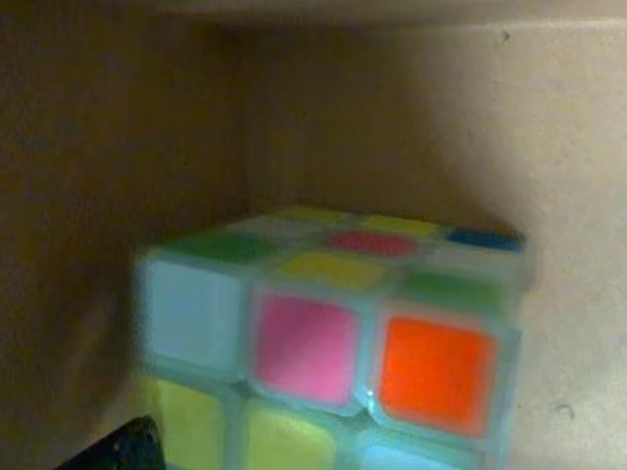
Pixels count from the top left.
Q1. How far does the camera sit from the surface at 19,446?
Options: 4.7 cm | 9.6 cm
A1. 9.6 cm

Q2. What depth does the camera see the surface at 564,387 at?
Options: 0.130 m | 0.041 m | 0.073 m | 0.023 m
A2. 0.130 m

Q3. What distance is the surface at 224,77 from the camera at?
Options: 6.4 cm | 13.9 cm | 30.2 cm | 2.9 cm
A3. 13.9 cm

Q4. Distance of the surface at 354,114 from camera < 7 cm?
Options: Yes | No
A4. No

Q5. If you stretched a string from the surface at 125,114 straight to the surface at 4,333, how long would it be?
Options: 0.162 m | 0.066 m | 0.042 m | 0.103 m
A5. 0.042 m

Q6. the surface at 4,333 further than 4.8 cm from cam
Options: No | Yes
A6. Yes

